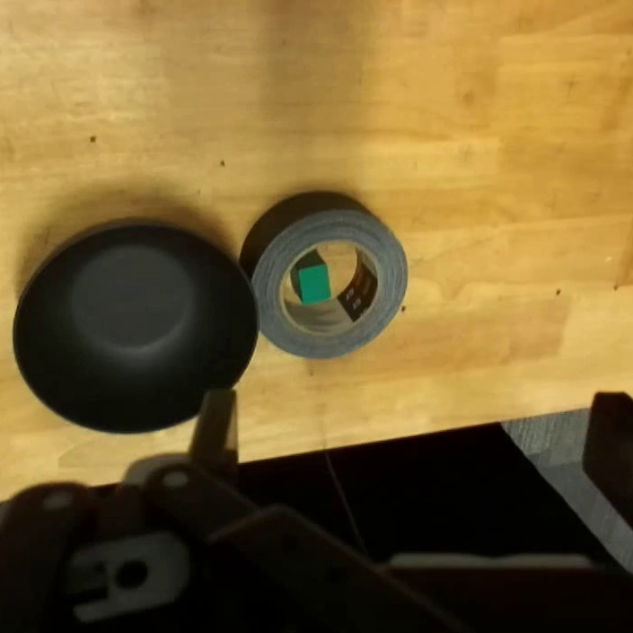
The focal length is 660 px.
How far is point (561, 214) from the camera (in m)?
0.589
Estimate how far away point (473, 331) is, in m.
0.628
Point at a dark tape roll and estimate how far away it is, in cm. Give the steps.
Pixel: (319, 330)
Endpoints: (304, 194), (349, 351)
Size in pixels = √((349 - 304)² + (351 - 194)²) = 163 px
True size ≈ 13.2 cm
Distance from the camera = focal length · true size / size in pixels = 660 · 13.2 / 163 = 53.4 cm
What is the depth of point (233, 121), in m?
0.477
